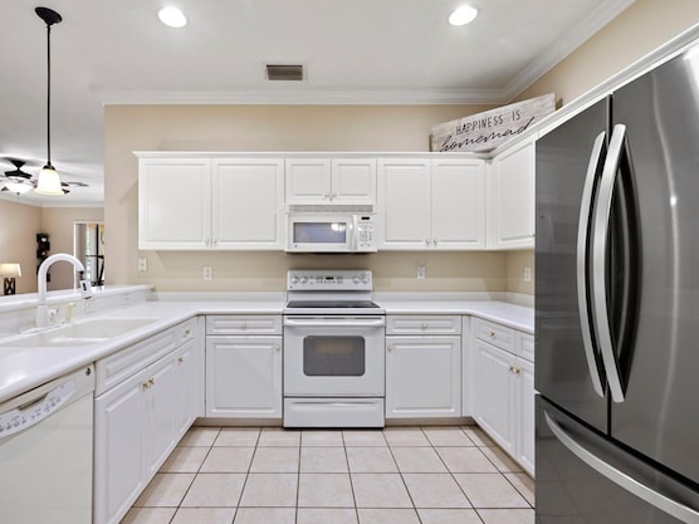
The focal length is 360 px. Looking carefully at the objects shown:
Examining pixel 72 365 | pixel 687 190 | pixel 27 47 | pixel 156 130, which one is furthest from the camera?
pixel 156 130

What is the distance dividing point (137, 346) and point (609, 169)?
1953mm

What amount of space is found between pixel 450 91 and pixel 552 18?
1.00m

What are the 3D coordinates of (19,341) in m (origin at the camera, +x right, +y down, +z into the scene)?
(-1.50, 0.36, 1.62)

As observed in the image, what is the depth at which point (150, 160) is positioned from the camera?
2.92m

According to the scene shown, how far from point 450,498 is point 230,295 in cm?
228

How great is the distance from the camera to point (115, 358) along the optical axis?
150 centimetres

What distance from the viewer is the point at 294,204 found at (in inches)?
114

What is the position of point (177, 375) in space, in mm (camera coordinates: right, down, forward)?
(-1071, 705, 2231)

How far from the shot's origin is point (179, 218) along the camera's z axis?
2.93 metres

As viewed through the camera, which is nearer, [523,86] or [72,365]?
[72,365]

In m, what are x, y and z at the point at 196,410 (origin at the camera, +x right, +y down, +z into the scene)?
(-1.10, 1.06, 2.57)

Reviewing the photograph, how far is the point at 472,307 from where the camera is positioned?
9.28ft

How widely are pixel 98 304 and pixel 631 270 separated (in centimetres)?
282

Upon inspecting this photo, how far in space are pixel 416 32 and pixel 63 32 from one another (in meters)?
2.33

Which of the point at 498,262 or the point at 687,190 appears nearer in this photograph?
the point at 687,190

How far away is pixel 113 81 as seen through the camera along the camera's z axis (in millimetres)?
3005

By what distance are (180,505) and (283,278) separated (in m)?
1.81

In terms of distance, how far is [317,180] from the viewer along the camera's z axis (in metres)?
2.97

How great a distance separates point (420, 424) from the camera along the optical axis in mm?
2752

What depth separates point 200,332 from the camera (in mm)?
2602

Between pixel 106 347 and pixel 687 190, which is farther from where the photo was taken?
pixel 106 347

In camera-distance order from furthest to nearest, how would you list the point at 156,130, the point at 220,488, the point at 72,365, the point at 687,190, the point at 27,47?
the point at 156,130 → the point at 27,47 → the point at 220,488 → the point at 72,365 → the point at 687,190
